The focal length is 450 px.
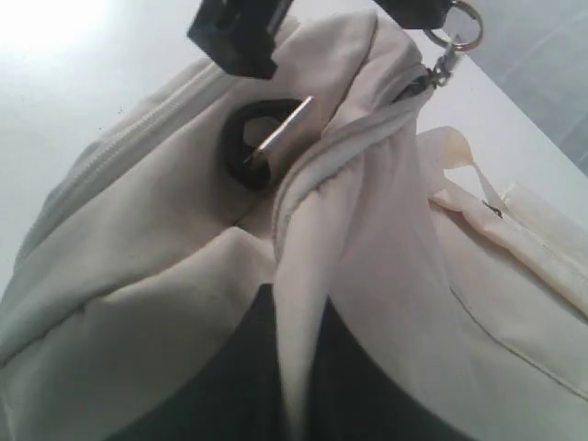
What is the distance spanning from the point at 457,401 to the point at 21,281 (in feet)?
0.622

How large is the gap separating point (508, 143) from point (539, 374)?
1.049ft

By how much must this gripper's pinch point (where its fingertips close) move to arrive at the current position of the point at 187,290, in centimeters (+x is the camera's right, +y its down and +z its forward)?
(-2.8, -0.8, 0.3)

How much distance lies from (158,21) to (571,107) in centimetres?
51.8

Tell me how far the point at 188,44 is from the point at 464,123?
1.014ft

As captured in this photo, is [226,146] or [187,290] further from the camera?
[226,146]

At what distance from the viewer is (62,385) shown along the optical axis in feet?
0.363

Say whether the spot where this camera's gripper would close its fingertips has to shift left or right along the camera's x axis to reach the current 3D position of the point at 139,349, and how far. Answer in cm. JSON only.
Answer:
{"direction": "left", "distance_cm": 3.9}

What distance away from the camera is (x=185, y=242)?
0.139 metres

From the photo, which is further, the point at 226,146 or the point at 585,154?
the point at 585,154

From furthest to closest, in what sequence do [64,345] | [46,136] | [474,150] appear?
1. [474,150]
2. [46,136]
3. [64,345]

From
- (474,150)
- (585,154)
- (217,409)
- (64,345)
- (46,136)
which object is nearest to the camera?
(217,409)

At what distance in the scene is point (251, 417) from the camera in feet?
0.206

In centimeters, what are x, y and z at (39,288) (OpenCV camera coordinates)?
(-6.5, 2.2, 11.8)

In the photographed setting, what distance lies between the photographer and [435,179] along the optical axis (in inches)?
12.58

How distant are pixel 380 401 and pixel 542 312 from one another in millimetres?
243

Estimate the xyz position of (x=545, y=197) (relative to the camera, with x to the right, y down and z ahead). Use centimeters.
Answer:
(25.3, -0.4, 45.8)

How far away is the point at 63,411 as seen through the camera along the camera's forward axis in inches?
4.34

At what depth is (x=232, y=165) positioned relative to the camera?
0.522 feet

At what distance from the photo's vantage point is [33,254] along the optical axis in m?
0.124

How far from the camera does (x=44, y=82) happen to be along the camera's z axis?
40.0cm

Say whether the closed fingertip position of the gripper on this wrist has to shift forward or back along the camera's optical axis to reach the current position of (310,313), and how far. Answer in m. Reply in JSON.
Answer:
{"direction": "back", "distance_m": 0.021}

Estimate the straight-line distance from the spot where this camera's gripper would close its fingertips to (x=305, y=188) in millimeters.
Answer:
38

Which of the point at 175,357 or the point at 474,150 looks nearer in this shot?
the point at 175,357

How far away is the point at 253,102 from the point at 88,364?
0.329 ft

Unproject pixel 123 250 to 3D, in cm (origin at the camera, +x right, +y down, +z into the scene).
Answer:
(-4.6, 1.3, 12.4)

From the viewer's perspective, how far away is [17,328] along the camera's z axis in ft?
0.373
